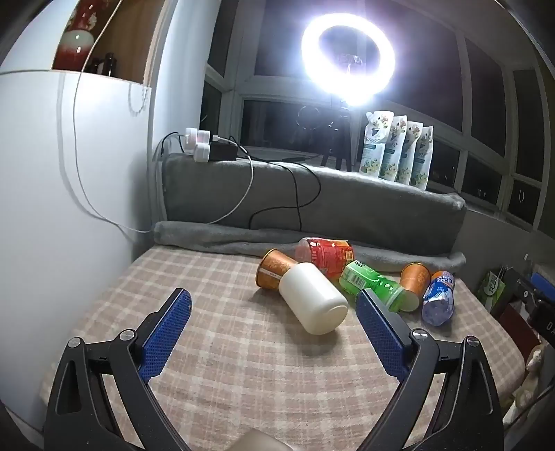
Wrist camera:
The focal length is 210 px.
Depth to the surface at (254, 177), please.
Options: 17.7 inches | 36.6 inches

17.7 inches

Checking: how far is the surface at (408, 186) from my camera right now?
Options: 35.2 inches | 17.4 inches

17.4 inches

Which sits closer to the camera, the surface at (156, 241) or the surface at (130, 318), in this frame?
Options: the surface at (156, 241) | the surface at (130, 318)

the surface at (130, 318)

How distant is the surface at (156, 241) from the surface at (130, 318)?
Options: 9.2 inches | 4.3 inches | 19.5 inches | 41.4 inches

9.2 inches

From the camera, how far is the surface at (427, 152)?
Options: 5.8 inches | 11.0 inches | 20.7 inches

20.7 inches

